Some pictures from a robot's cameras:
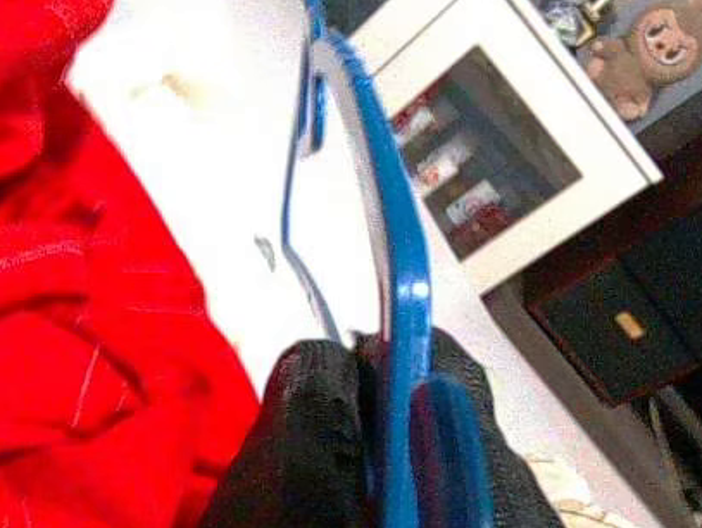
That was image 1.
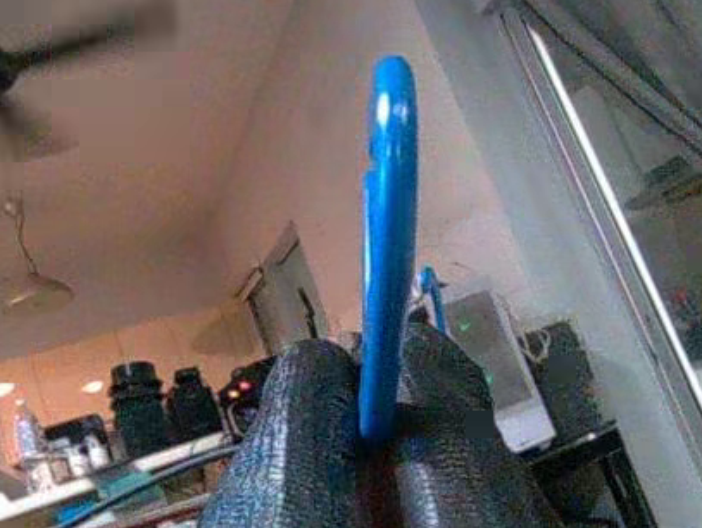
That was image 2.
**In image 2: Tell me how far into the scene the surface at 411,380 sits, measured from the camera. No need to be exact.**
Estimated at 3 inches.

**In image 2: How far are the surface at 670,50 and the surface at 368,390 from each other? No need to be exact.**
Best guess: 65 inches.

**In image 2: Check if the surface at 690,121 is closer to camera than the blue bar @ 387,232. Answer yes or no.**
no

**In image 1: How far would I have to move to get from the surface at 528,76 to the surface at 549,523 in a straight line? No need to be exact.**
approx 39 inches

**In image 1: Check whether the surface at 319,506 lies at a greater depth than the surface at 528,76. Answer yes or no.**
no

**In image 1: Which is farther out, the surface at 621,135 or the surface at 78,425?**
The surface at 621,135 is the more distant one.

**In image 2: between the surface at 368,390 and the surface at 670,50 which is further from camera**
The surface at 670,50 sits farther back.

